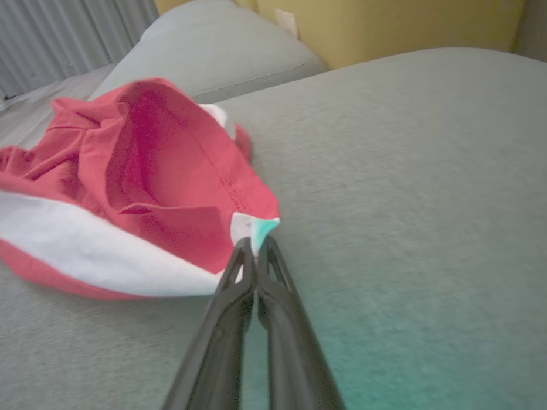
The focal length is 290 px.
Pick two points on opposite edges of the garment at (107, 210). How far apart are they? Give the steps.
Physical size ~ 18.7 cm
Edges: (8, 264), (246, 135)
Apparent size = sqrt((246 - 8)**2 + (264 - 135)**2) = 271 px
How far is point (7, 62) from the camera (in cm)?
302.7
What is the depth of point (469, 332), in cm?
11.4
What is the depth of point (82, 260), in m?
0.147
